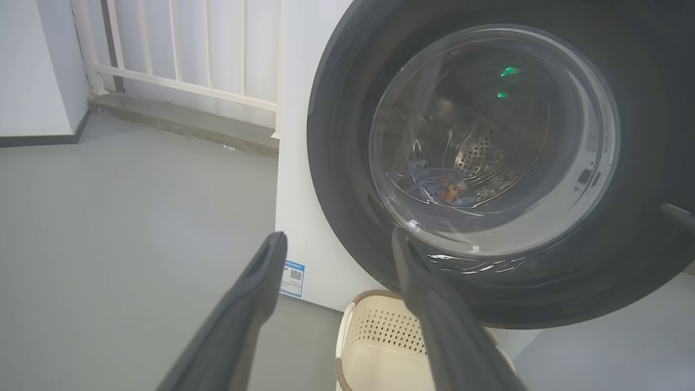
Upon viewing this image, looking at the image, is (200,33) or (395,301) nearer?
(395,301)

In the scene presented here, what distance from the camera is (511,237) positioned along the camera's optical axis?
463mm

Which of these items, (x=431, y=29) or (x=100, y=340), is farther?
(x=100, y=340)

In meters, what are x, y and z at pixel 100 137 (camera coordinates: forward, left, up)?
(1.263, 1.257, 0.366)

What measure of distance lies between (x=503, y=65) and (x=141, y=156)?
4.671 ft

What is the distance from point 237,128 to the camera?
4.479ft

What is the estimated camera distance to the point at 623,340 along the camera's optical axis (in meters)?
0.75

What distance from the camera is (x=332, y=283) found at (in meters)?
0.59

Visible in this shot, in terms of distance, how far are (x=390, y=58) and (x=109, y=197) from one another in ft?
3.43

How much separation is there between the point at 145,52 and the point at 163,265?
1.17 meters

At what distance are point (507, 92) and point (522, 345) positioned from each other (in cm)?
53.2

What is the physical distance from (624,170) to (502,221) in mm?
177

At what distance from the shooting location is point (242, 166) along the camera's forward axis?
4.030 feet

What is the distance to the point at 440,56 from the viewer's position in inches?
14.09

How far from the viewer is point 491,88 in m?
0.38

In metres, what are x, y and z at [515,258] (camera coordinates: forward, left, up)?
(0.450, -0.285, -0.083)

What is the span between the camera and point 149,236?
759 mm

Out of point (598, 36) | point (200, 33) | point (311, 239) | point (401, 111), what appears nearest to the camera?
point (598, 36)

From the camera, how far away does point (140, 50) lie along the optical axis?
122.8cm

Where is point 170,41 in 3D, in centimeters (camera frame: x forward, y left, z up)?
(117.3, 83.8, 78.6)

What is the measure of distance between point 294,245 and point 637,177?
1.851 ft

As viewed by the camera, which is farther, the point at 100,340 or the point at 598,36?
the point at 100,340

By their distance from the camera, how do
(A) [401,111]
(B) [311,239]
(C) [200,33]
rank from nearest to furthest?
(A) [401,111]
(B) [311,239]
(C) [200,33]
